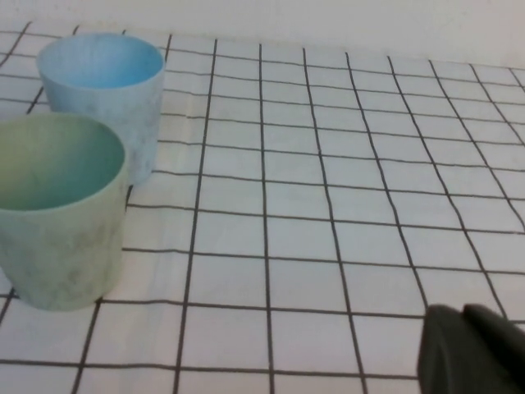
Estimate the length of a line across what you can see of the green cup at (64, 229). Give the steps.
Physical size ≈ 10.5 cm
Edge pixels: (64, 114), (64, 310)
Size in the image = 310 − 114 = 196 px
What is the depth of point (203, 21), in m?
0.542
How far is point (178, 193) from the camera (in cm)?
35.7
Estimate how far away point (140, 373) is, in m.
0.253
